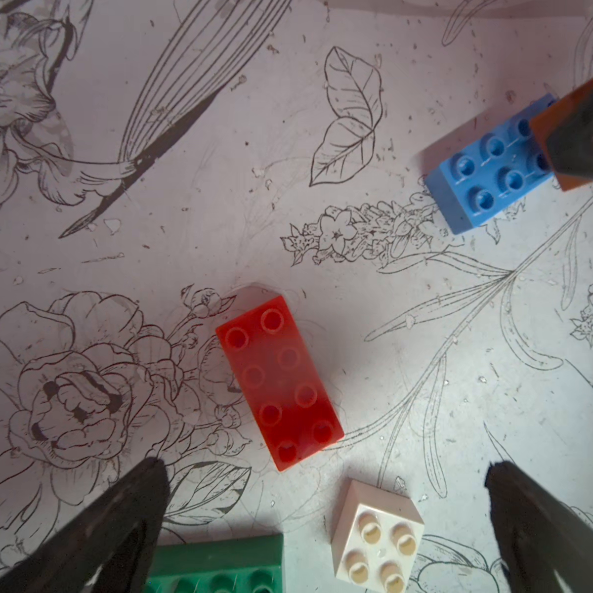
**Question:** Does the blue brick at (498, 169) sit on the left-hand side of the gripper in this picture? Yes or no?
**Answer:** no

**Question:** The white brick at (376, 511) right of the gripper? Yes or no?
**Answer:** yes

**Question:** What is the lateral distance, with direction, from the gripper tips to the green brick at (234, 565)?
**Answer:** 1.6 inches left

**Question:** Looking at this wrist-camera photo, should the end effector go up or down to be pointed right at the white brick at (376, 511)?
**Answer:** down

**Question:** How far ahead of the fingertips is the green brick at (234, 565), measured along the gripper's pointing direction?
**Answer:** roughly 0.6 inches

**Question:** Please estimate how far the blue brick at (498, 169) lies ahead of the gripper tips along its pointing axis.
**Answer:** roughly 3.7 inches

**Question:** If the gripper moves 1.7 inches in the direction it points, is it still short of the white brick at (376, 511), or not? Yes or no?
**Answer:** no

